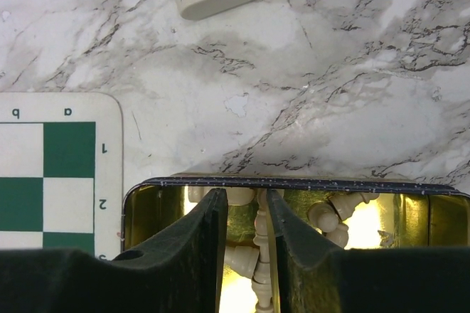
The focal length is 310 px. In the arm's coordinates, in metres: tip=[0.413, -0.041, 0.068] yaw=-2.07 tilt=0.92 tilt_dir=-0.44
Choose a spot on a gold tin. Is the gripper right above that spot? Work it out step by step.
Gold tin: at (444, 215)
Where the gripper would land: (251, 191)
Error right in the image ≈ 0.108 m
Error up in the image ≈ -0.014 m
Image right, in the arm's axes = (cos(yaw), sin(yaw)) = (cos(-2.07), sin(-2.07)) = (-0.479, -0.878)
Image up, in the arm's axes = (-sin(yaw), cos(yaw)) = (0.878, -0.479)
Move = error right * image right + error up * image up = 0.108 * (-0.479, -0.878) + (-0.014) * (0.878, -0.479) = (-0.064, -0.088) m
New position = tip + move = (0.413, -0.041) + (-0.064, -0.088) = (0.349, -0.129) m
Distance to move = sqrt((-0.064)^2 + (-0.088)^2) = 0.109 m
Lined up (within 0.02 m)? 0.109 >= 0.02, so no
